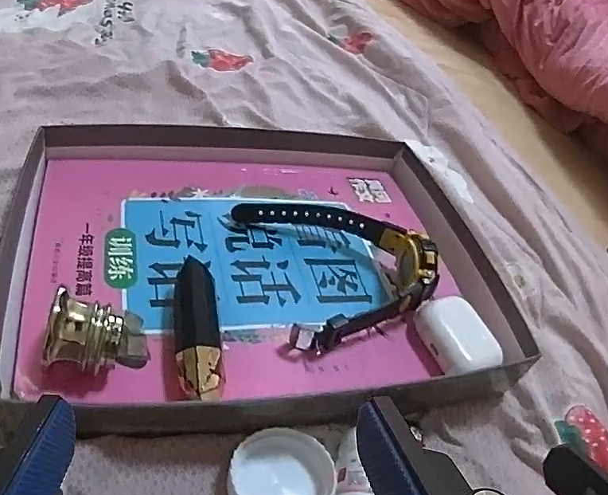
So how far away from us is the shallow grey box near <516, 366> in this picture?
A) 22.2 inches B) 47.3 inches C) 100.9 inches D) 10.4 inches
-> D)
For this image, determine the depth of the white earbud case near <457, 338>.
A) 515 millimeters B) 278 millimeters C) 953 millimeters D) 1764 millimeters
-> B)
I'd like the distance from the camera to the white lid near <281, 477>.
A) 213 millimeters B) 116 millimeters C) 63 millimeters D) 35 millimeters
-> A)
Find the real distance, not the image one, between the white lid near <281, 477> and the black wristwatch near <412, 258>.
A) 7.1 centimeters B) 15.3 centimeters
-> B)
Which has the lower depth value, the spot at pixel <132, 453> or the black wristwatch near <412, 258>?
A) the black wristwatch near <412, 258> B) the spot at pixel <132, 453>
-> B)
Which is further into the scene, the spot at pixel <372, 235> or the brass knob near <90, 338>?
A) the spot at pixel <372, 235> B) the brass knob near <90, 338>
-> A)
